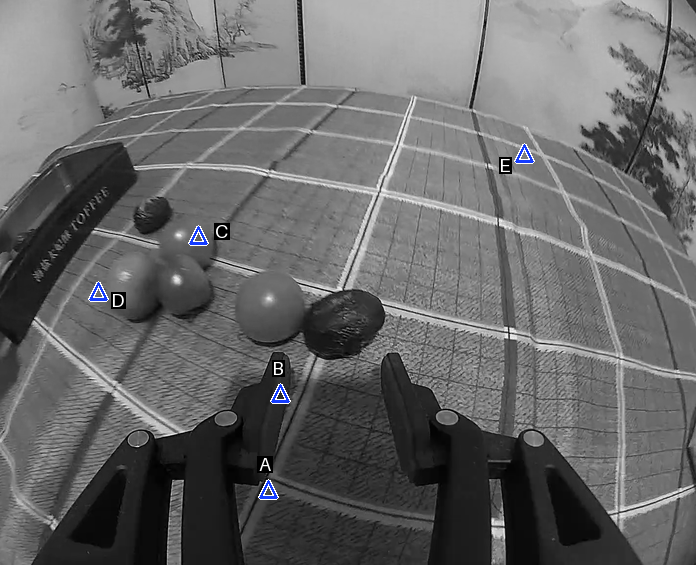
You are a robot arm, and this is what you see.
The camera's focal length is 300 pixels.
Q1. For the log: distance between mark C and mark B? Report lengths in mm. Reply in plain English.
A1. Roughly 122 mm in a straight line.

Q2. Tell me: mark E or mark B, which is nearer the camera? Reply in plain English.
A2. Mark B is closer to the camera.

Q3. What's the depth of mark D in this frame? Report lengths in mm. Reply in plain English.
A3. 170 mm or so.

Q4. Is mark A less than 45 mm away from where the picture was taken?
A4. No.

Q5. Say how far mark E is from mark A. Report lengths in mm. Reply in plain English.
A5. Around 453 mm, point to point.

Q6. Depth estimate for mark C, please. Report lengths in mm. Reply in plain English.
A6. 171 mm, roughly.

